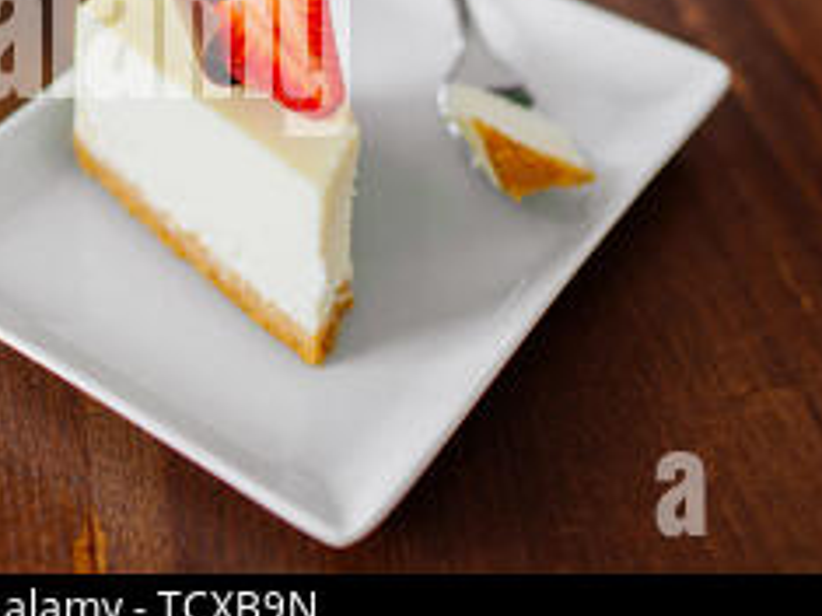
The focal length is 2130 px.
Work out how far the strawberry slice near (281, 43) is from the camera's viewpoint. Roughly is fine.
51 cm.
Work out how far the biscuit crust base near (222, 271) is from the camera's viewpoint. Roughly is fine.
51 cm.
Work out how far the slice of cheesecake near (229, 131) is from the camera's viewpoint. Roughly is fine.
50 cm.
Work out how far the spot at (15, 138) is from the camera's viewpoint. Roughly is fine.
54 cm.
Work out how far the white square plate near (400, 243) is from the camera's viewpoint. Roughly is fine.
53 cm.
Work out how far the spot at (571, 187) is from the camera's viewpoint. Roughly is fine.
53 cm.
